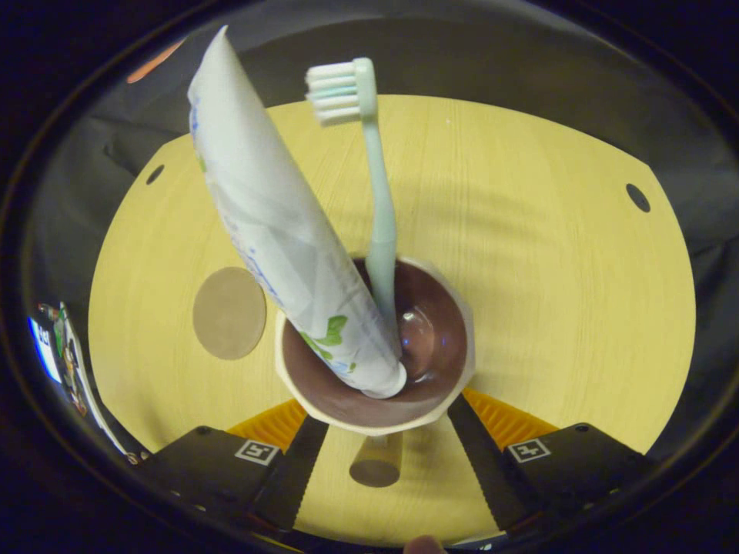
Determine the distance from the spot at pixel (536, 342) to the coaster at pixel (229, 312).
approx 27.0 centimetres

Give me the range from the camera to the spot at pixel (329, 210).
Its depth is about 21.8 centimetres.

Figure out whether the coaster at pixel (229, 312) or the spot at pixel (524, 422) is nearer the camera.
The spot at pixel (524, 422) sits closer.

